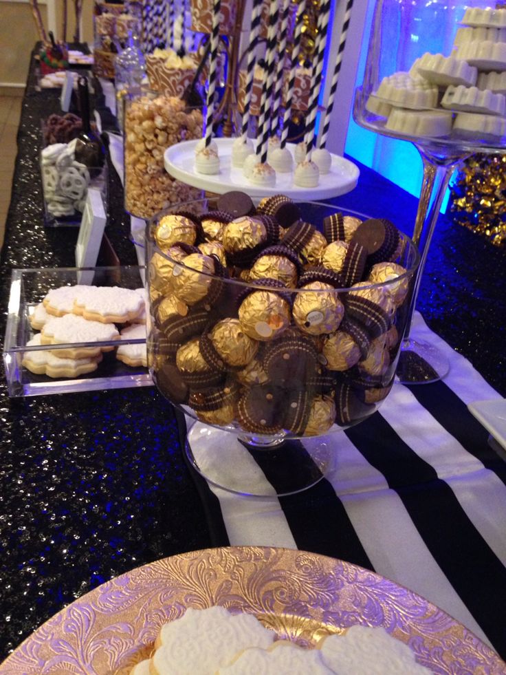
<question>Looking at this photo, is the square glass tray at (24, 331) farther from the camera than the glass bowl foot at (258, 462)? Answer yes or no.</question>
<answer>yes</answer>
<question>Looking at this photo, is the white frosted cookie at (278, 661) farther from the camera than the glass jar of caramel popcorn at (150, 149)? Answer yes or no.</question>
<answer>no</answer>
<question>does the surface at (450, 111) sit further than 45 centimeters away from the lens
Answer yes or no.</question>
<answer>yes</answer>
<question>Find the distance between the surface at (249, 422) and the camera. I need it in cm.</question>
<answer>64.1 centimeters</answer>
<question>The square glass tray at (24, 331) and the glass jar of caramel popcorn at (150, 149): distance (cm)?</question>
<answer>31.7 centimeters</answer>
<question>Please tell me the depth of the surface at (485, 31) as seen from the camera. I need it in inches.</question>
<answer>30.1 inches</answer>
